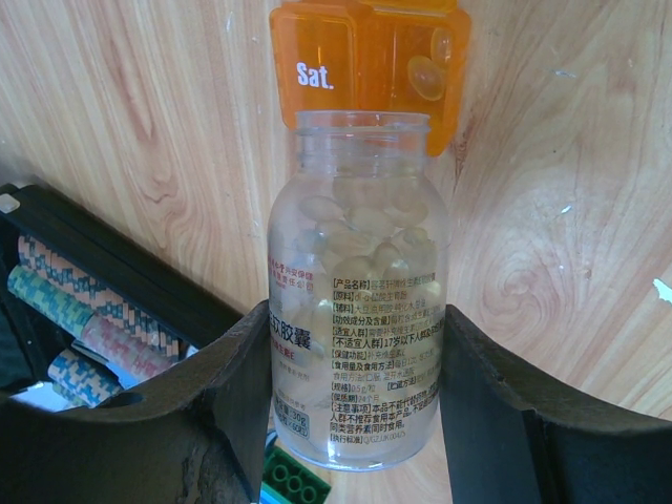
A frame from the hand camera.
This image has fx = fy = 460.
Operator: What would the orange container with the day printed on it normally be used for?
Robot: Organizing pills by day
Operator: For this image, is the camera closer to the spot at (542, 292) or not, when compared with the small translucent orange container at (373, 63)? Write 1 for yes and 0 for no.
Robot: 0
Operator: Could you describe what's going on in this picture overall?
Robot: A dark two-fingered gripper holds a clear, open bottle of pale softgel capsules with Chinese text on its label, above a light wood-grain surface. Just past the bottle's mouth is a translucent orange container marked "Sat." On the left are a black case holding rows of colourful round pieces and, below it, a green studded brick.
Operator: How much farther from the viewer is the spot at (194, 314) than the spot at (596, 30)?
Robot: About 16.9 cm
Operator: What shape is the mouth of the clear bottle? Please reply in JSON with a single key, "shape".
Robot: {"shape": "round"}
